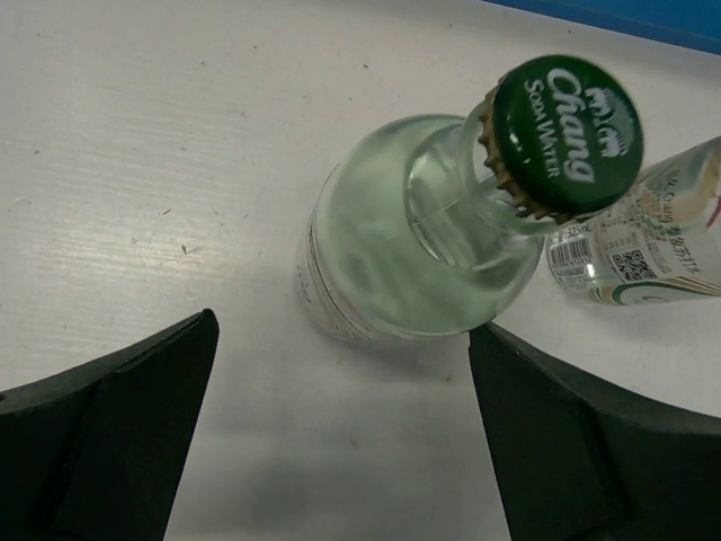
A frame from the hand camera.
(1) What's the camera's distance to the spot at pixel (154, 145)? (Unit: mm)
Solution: 215
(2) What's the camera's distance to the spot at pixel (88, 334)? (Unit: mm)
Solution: 196
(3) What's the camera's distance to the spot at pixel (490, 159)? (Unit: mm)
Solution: 71
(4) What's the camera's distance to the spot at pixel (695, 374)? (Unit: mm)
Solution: 270
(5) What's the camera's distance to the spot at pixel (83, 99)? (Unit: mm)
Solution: 211
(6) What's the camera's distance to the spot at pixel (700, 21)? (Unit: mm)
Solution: 303
